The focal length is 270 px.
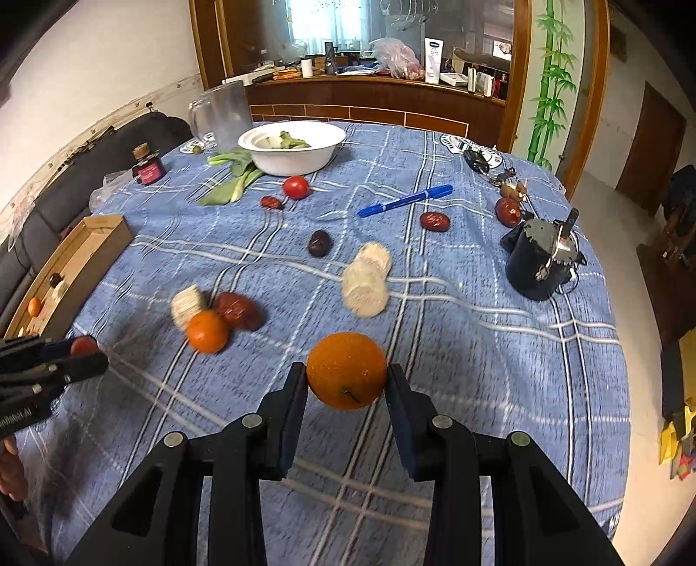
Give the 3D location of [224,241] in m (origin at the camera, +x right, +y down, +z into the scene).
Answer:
(-0.127, -0.063, 0.262)

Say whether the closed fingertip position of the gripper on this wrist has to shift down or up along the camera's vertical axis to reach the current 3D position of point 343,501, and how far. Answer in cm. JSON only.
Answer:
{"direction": "down", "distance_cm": 8.0}

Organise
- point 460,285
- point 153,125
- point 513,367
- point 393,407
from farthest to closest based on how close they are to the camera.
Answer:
point 153,125 > point 460,285 > point 513,367 > point 393,407

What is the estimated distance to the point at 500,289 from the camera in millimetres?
201

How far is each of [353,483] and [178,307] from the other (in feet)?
0.585

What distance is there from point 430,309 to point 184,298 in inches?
7.59

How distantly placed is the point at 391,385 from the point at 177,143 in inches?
61.14

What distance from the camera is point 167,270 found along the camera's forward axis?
242 mm

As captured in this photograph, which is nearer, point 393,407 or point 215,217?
point 393,407

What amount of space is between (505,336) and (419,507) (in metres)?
0.139

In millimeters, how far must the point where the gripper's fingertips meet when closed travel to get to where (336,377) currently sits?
26

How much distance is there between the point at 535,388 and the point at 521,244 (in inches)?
4.68

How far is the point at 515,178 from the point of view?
0.336 m

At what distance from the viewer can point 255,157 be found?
312 mm

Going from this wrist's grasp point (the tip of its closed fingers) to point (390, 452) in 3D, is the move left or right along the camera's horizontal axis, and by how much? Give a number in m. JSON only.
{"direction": "right", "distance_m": 0.027}

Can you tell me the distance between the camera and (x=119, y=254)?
0.898 feet

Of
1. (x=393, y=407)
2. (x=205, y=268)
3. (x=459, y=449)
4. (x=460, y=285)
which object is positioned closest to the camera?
(x=459, y=449)

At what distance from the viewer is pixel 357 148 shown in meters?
0.390

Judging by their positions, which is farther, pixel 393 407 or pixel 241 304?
pixel 241 304

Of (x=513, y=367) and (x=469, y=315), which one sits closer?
(x=513, y=367)

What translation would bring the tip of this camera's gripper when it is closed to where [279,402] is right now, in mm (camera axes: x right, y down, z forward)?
(-24, 0, -41)

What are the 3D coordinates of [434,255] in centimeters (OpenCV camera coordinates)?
(8.4, -4.2, 23.5)

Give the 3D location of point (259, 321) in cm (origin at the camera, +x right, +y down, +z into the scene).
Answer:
(-6.3, 1.6, 19.3)

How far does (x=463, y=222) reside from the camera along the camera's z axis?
0.861ft

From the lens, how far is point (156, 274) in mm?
240

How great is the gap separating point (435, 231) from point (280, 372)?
20.0cm

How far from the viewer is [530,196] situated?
29.9 cm
